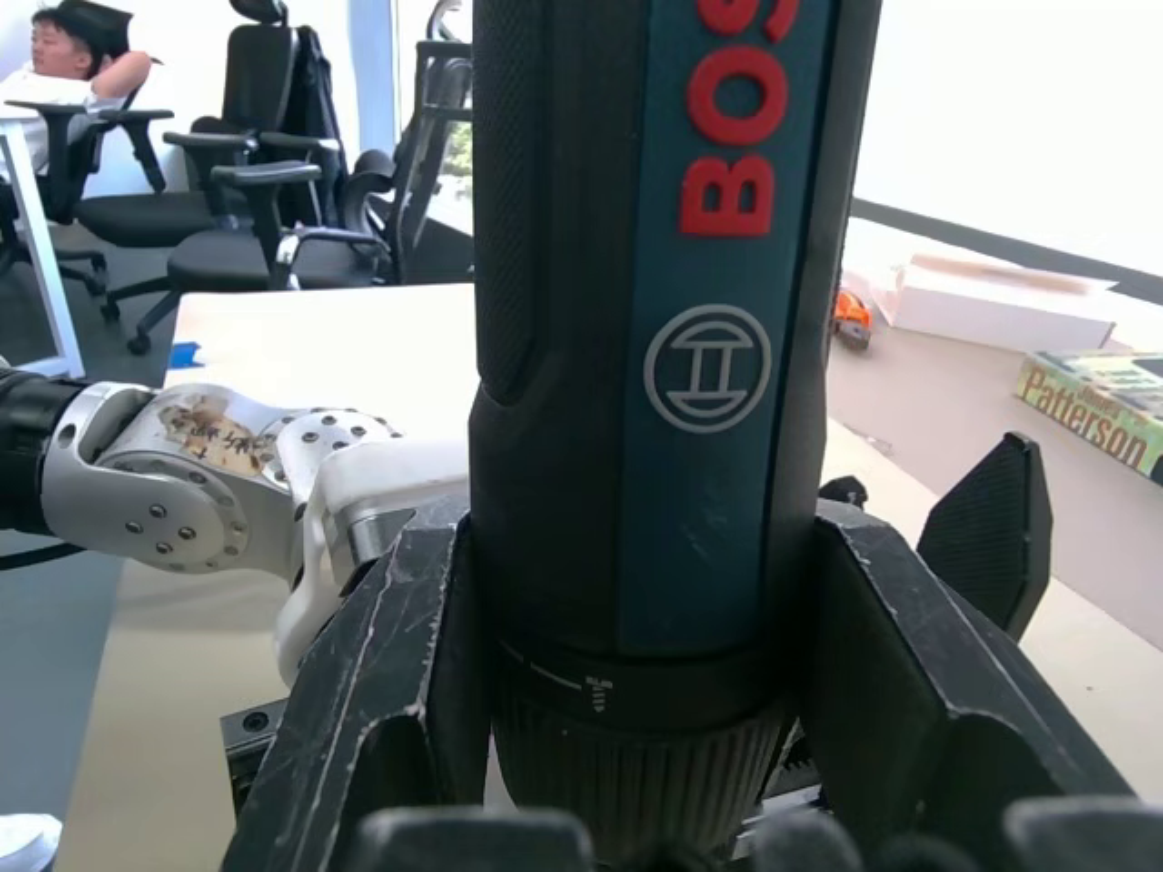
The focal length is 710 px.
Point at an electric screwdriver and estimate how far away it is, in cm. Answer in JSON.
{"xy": [664, 153], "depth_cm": 5.8}
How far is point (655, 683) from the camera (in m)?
0.073
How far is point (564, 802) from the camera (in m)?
0.082
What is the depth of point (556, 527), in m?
0.069
